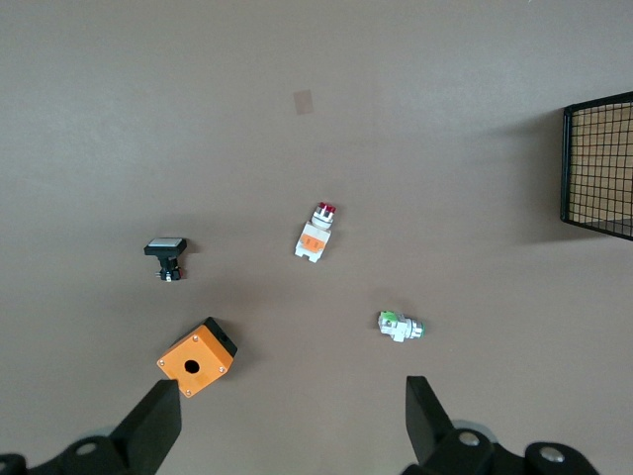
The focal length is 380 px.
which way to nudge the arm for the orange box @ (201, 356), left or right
Left

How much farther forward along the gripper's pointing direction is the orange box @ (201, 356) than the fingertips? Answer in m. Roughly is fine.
0.35 m

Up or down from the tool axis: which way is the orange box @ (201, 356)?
Down

